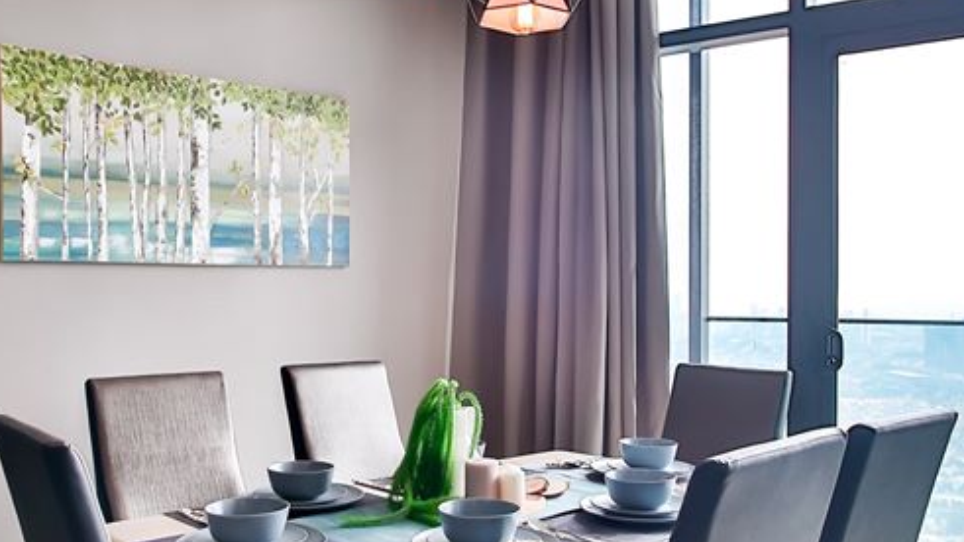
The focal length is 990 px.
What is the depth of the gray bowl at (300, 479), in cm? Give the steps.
Edges: (268, 482), (332, 482)
Physical size ≈ 14.6 cm
Size in pixels = 332 - 268 = 64 px
Depth = focal length * physical size / size in pixels = 990 * 14.6 / 64 = 225.8 cm
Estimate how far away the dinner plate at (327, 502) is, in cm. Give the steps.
Edges: (289, 511), (362, 491)
Physical size ≈ 17.3 cm
Size in pixels = sqrt((362 - 289)^2 + (511 - 491)^2) = 76 px
Depth = focal length * physical size / size in pixels = 990 * 17.3 / 76 = 225.4 cm
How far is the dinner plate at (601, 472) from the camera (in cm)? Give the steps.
Edges: (586, 471), (690, 473)
Physical size ≈ 28.0 cm
Size in pixels = sqrt((690 - 586)^2 + (473 - 471)^2) = 104 px
Depth = focal length * physical size / size in pixels = 990 * 28.0 / 104 = 266.5 cm
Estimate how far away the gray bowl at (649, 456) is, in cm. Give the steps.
Edges: (619, 454), (676, 454)
Physical size ≈ 13.9 cm
Size in pixels = 676 - 619 = 57 px
Depth = focal length * physical size / size in pixels = 990 * 13.9 / 57 = 241.4 cm
